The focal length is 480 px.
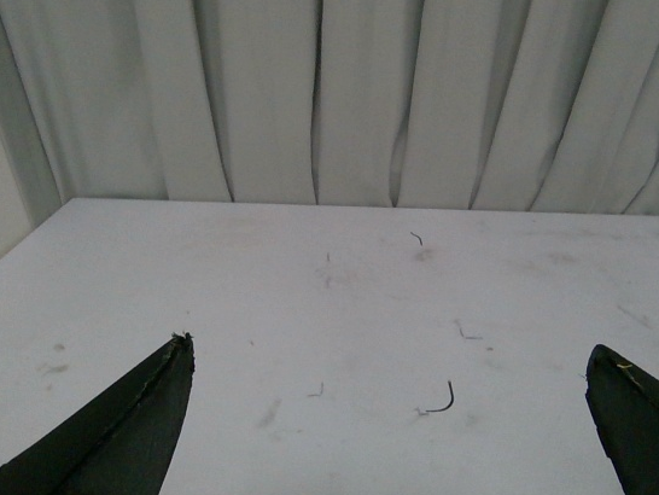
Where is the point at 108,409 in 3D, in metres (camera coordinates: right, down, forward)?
(-0.035, 0.025, 0.076)

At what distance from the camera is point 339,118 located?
2.017 ft

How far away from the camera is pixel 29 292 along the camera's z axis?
1.763ft

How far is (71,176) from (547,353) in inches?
26.02

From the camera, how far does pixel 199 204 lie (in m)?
0.712

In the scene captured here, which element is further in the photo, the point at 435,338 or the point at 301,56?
the point at 301,56

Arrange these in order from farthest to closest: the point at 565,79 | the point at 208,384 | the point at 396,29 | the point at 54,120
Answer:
the point at 54,120, the point at 565,79, the point at 396,29, the point at 208,384

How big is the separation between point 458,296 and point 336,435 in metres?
0.227

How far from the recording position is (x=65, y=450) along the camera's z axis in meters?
0.068

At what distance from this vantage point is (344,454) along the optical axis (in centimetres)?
36.9

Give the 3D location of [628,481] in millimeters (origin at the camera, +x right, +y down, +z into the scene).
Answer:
(55, 43, 86)

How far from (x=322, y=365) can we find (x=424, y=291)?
0.160 m

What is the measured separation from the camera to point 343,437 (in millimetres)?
381

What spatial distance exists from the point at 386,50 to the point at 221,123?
0.237 meters

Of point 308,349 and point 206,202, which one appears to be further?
point 206,202

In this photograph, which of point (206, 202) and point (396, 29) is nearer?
point (396, 29)

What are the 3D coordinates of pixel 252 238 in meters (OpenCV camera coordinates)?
(-0.100, -0.012, 0.634)

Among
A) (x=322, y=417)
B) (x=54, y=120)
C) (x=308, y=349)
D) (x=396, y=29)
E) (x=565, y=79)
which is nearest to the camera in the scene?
(x=322, y=417)

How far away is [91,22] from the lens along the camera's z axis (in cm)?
56.0

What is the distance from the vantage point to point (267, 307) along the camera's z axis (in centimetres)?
52.0

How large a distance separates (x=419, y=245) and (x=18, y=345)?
454mm

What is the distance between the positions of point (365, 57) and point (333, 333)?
323 millimetres

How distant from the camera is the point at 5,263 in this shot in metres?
0.584
